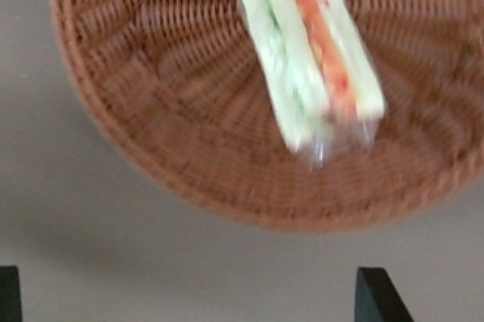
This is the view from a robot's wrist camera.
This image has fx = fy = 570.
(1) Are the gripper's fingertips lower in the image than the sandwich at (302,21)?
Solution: Yes.
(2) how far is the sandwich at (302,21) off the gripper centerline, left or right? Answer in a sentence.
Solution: The side offset from the fingertips to the sandwich at (302,21) works out to 1.8 inches to the right.
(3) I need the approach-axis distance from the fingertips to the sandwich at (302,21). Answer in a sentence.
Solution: Projected onto the approach axis, the distance from the fingertips to the sandwich at (302,21) comes to 5.2 inches.
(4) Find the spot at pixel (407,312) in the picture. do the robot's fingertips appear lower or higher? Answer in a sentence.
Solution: The robot's fingertips are higher in the picture.
